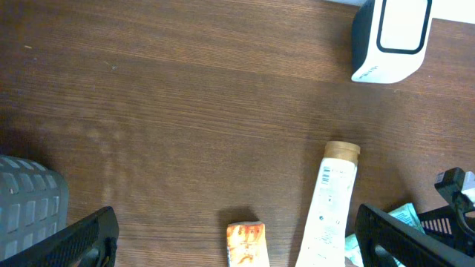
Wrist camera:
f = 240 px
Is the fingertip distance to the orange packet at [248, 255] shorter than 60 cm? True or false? true
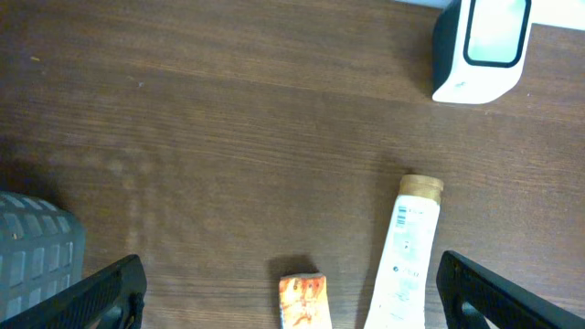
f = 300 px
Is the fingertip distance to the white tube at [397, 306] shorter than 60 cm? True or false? true
